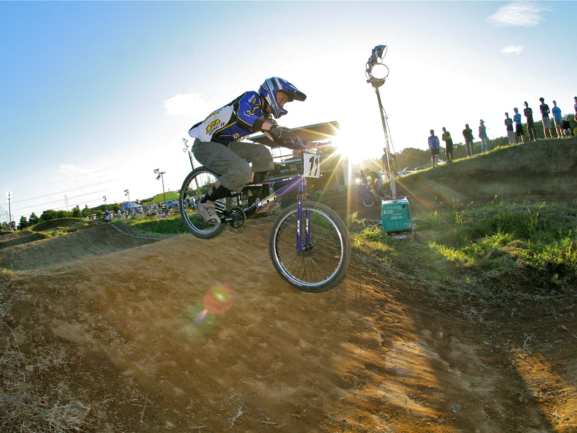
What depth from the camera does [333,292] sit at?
664 centimetres

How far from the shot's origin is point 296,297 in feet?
19.7

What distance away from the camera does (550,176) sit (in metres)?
19.8

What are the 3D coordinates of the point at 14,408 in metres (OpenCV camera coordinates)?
(-2.18, 1.53, 2.93)

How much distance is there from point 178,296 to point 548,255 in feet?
30.5

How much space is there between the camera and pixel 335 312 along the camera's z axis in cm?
603

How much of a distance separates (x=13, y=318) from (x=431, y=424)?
4.59m

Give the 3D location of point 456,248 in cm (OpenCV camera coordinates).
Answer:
(530, 102, 1172)

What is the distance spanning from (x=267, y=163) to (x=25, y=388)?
12.0 ft

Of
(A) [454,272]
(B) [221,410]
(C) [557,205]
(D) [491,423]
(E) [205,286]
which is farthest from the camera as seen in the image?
(C) [557,205]

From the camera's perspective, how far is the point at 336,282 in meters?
4.39

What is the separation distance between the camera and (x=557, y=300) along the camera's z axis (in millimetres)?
8220

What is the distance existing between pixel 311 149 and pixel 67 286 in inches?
136

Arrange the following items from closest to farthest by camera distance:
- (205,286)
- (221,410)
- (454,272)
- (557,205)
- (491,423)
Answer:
1. (221,410)
2. (491,423)
3. (205,286)
4. (454,272)
5. (557,205)

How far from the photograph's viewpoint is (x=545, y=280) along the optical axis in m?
9.07

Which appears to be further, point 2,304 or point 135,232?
point 135,232

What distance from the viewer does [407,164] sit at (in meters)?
50.5

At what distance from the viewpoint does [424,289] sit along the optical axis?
8294 mm

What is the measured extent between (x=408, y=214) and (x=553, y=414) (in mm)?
7184

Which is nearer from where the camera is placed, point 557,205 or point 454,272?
point 454,272

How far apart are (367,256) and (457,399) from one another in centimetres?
516

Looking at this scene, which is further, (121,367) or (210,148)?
(210,148)

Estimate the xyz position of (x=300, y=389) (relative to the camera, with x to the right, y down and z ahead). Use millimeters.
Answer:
(131, 1918, 4087)
